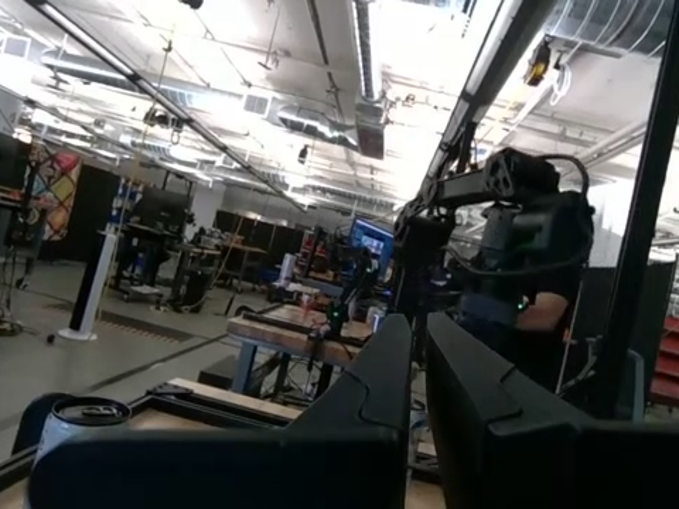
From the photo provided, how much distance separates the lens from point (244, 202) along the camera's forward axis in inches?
218.15

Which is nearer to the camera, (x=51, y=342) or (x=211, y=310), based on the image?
(x=51, y=342)

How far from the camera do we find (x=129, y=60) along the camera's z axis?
188.47 inches

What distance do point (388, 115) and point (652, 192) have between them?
3.968m

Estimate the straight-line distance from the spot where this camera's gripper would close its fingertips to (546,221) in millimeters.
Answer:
393

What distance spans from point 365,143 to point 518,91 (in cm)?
190.7

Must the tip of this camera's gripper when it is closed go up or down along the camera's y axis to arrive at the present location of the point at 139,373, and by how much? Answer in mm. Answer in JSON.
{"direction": "down", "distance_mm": 788}

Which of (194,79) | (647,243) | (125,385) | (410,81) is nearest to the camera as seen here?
(647,243)

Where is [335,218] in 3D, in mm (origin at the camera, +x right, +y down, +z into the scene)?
(-30, -422, 5399)

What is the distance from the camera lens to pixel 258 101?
494.1 centimetres

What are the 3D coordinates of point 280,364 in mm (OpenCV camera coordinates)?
(-243, 461, 1947)

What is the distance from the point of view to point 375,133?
4.706 m

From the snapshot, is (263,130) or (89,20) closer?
(89,20)

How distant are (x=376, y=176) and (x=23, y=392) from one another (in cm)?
389.8

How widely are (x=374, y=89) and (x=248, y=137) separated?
80.54 inches

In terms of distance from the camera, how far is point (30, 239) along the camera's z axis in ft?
13.640

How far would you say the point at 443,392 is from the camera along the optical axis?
80 mm

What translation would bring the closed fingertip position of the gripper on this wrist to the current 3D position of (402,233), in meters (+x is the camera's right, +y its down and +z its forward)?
(0.089, -0.054, 0.659)

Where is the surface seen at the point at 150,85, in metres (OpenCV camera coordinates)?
(-1.935, -1.743, 4.868)

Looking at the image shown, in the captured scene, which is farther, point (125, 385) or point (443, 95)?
point (443, 95)

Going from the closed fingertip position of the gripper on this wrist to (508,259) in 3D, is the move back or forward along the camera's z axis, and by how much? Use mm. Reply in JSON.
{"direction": "forward", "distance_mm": 388}

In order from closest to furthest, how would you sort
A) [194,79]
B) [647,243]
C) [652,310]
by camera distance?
[647,243] → [652,310] → [194,79]

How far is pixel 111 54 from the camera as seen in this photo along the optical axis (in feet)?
14.533

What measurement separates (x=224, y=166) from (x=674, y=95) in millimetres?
5150

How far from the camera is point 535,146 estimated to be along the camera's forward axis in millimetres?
4294

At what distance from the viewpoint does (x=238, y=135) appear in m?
5.430

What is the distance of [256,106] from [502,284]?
4857mm
